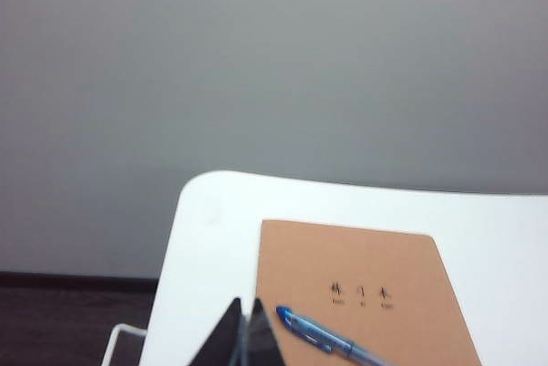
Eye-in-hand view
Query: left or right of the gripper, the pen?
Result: Right
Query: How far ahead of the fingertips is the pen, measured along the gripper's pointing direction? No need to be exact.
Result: 6 inches
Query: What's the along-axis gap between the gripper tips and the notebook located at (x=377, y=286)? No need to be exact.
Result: 8 inches
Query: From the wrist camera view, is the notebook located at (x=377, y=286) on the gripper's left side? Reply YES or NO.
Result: NO
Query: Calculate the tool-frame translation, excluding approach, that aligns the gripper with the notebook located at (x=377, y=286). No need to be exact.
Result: Right 4 inches, then down 8 inches
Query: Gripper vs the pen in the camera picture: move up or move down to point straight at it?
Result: Down
